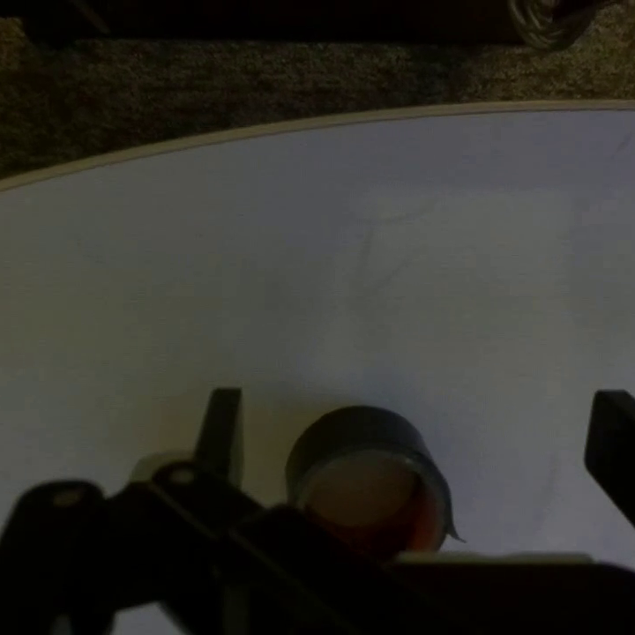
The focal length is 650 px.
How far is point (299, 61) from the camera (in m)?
0.893
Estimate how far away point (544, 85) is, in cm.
91.8
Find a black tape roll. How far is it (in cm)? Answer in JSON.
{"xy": [357, 452], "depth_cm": 18.6}
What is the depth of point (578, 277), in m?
0.197
